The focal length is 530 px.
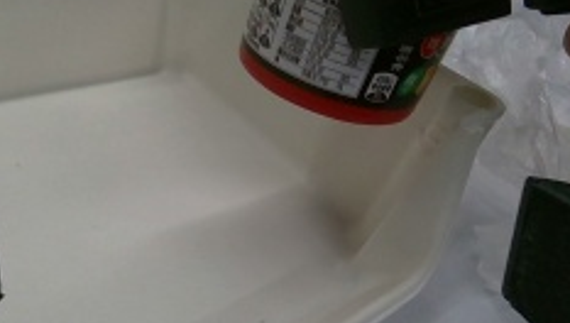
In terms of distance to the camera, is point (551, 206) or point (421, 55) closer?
point (551, 206)

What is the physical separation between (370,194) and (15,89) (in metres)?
0.181

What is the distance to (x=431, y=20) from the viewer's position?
14.1cm

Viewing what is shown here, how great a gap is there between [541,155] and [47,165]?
0.215 meters

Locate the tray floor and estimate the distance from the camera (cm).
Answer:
[81, 248], 19.8 cm

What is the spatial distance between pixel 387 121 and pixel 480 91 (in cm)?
5.8

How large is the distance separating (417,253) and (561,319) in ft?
0.381

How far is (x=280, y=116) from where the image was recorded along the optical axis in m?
0.275

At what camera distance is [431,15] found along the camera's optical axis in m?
0.140

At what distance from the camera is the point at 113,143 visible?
25.2 centimetres

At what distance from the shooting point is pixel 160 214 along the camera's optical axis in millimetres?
225

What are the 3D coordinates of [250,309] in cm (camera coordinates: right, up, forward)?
(-1.3, -5.6, 20.0)

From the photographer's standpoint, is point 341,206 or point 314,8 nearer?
point 314,8

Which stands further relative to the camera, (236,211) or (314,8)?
(236,211)

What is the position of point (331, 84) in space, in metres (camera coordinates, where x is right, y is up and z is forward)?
(0.012, 0.022, 0.157)

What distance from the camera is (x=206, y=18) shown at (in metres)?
0.296

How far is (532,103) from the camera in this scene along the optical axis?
0.265 meters

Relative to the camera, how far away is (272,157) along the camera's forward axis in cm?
27.6
